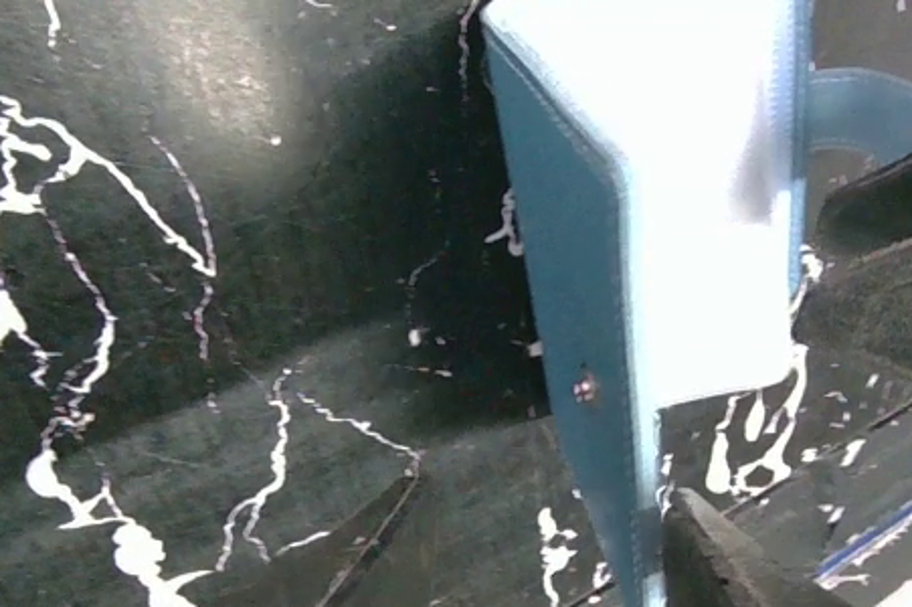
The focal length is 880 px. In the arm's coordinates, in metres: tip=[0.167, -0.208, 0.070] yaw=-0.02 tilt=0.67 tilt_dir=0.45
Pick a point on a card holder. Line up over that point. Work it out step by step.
Card holder: pixel (670, 112)
Where the gripper would land: (392, 351)
Offset right in the picture ≈ 0.064 m
Offset up in the picture ≈ 0.043 m
Picture right, in the arm's axes = (cos(yaw), sin(yaw)) = (cos(-0.02), sin(-0.02)) = (1.000, -0.020)
Picture up, in the arm's axes = (-sin(yaw), cos(yaw)) = (0.020, 1.000)
Move = offset right × picture right + offset up × picture up = 0.064 × (1.000, -0.020) + 0.043 × (0.020, 1.000) = (0.065, 0.042) m
Target = tip + move = (0.167, -0.208) + (0.065, 0.042) = (0.232, -0.166) m
Distance to move = √(0.065² + 0.042²) = 0.077 m
Lined up to begin with (within 0.02 m)? 0.077 ≥ 0.02, so no
